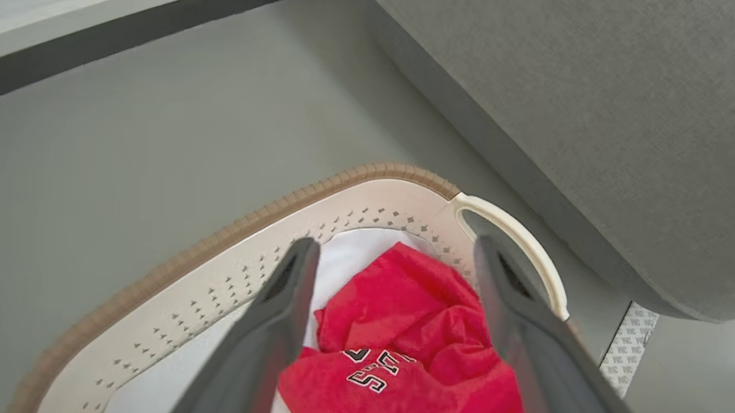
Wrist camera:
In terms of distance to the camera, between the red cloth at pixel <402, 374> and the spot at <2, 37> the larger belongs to the spot at <2, 37>.
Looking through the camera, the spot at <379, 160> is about 18.5 in away.
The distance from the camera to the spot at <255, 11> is 20.5 in.
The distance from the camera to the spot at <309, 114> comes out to 18.6 in.
